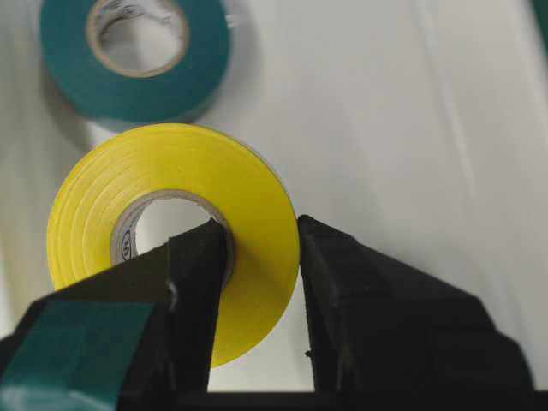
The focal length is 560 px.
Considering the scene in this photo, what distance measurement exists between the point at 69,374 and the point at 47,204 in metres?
0.145

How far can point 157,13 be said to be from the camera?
22.5 centimetres

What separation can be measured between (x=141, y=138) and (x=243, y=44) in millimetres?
124

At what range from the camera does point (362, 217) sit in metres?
0.240

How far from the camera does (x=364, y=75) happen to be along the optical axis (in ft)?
0.824

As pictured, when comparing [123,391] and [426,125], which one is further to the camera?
[426,125]

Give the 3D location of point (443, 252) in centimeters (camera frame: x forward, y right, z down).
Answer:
(24.5, 7.6, 1.7)

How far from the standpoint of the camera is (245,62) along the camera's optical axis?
241 mm

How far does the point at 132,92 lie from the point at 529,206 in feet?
0.562

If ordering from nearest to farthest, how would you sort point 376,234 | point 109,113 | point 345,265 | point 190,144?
point 345,265
point 190,144
point 109,113
point 376,234

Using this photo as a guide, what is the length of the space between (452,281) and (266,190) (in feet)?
0.457

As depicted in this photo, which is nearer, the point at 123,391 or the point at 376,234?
the point at 123,391

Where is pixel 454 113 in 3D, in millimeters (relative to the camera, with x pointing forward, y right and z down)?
(256, 85, -46)

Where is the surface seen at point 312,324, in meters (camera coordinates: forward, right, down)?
(0.128, 0.010, 0.026)

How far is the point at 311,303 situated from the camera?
13.1cm

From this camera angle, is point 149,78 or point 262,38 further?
point 262,38

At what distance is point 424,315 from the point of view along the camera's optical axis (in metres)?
0.084

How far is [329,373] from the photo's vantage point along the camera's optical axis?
117mm

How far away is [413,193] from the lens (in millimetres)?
247

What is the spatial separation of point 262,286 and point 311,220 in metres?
0.022

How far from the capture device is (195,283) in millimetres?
111

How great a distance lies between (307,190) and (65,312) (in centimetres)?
16.3

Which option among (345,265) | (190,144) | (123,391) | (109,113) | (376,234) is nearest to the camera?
(123,391)
